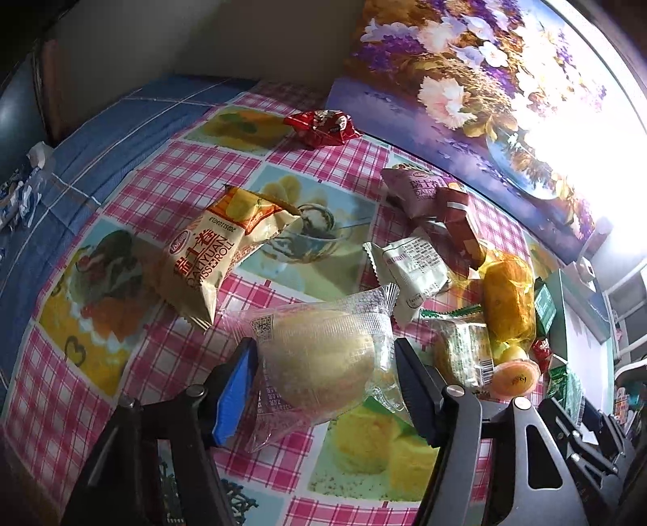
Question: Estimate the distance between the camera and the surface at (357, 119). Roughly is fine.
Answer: 0.30 meters

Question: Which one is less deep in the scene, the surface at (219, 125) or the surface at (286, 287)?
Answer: the surface at (286, 287)

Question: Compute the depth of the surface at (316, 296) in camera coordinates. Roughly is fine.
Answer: 0.17 meters

